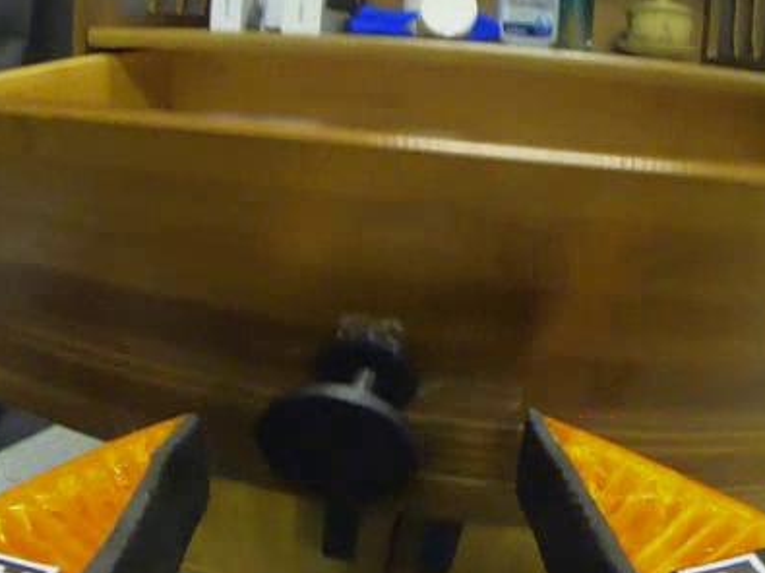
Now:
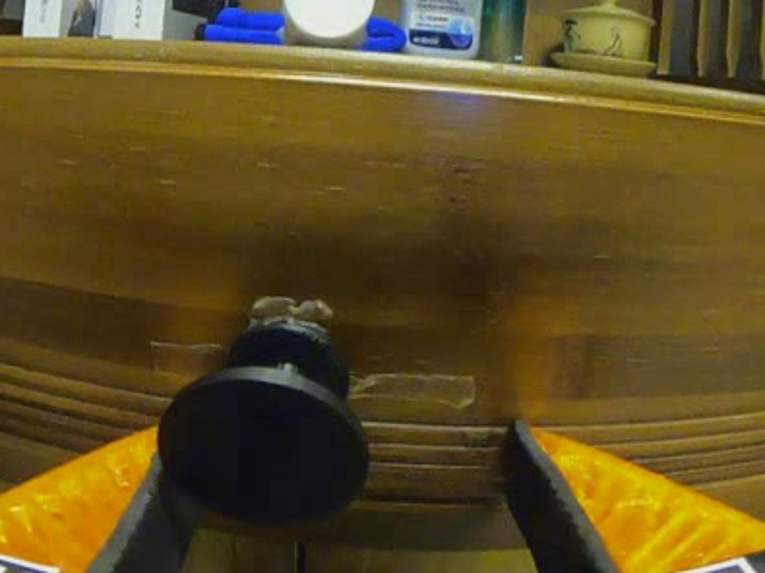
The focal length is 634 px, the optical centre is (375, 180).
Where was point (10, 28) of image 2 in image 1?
[200, 22]
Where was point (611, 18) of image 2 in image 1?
[663, 12]
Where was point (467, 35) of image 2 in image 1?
[548, 26]
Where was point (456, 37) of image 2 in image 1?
[539, 28]
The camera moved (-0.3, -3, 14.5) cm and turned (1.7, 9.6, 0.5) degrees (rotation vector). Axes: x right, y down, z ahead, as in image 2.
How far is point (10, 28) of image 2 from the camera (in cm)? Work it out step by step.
Match in image 1: (200, 22)
Lens distortion: too large to triangulate
Depth: about 38.5 cm
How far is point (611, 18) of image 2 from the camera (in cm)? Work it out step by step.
Match in image 1: (663, 12)
Lens distortion: too large to triangulate
Depth: about 46.8 cm
